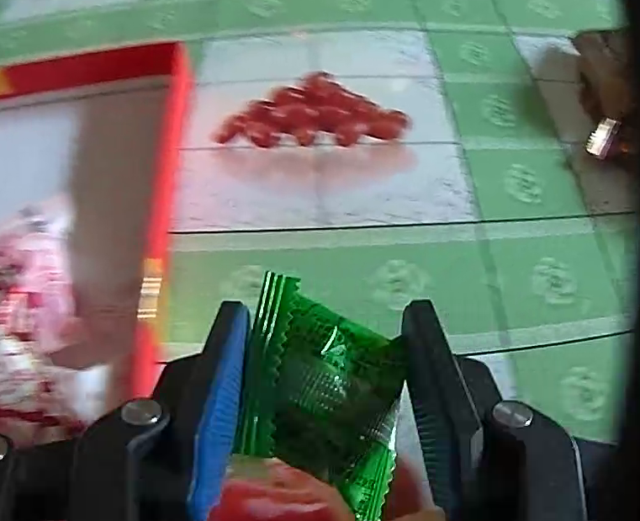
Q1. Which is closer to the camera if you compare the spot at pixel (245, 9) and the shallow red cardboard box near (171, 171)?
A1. The shallow red cardboard box near (171, 171).

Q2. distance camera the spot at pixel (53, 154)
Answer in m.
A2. 0.238 meters.

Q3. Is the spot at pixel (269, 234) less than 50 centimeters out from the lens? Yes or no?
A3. Yes.

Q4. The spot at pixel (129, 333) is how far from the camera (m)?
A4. 0.176 meters.

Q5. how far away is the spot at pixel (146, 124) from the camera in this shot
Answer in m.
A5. 0.246 meters.

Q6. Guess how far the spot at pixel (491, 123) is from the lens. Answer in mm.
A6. 250 millimeters.

